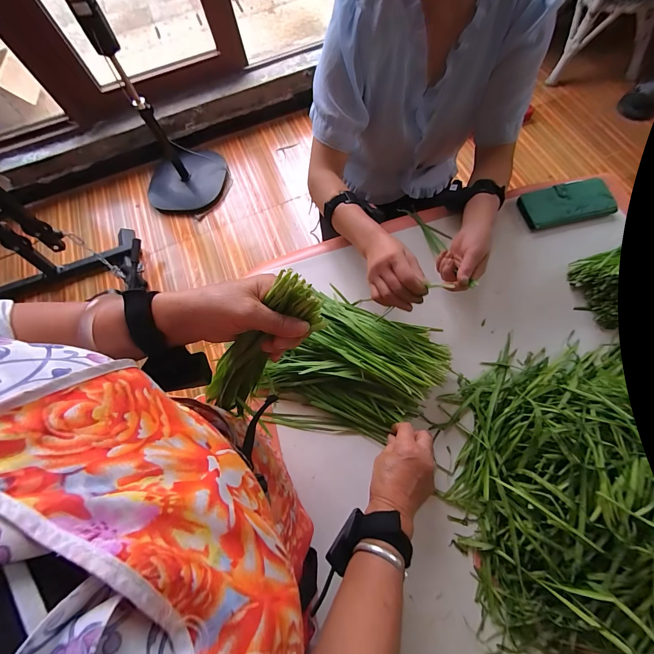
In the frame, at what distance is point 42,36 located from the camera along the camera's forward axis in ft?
3.975

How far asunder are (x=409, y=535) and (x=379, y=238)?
1.303 feet

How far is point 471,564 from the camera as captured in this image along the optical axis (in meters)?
0.428

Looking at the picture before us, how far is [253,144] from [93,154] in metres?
0.824

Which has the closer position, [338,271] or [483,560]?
[483,560]

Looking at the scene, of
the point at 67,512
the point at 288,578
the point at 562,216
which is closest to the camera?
the point at 67,512

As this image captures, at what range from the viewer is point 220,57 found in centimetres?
153.7

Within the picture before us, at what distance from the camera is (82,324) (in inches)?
11.11

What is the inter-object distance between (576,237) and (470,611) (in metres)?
0.645

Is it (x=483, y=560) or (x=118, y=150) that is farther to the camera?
(x=118, y=150)

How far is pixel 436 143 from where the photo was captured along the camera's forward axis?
25.75 inches

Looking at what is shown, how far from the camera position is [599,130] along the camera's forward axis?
5.935 ft

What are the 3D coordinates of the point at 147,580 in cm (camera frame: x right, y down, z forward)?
(-7.5, 10.6, 13.1)

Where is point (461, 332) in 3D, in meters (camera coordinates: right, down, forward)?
(0.236, 0.010, 0.547)

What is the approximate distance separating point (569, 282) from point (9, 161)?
2344 mm

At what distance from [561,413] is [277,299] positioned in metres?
0.403

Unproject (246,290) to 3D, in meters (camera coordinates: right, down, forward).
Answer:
(-0.073, -0.034, 0.286)

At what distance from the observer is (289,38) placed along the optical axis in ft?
6.588

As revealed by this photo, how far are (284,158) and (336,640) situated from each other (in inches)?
73.79

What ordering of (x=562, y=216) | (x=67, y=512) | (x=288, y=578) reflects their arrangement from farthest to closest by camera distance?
(x=562, y=216), (x=288, y=578), (x=67, y=512)

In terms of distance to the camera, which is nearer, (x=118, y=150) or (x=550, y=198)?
(x=550, y=198)

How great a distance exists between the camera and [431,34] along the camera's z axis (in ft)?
1.766

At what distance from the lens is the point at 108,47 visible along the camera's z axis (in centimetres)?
107.6
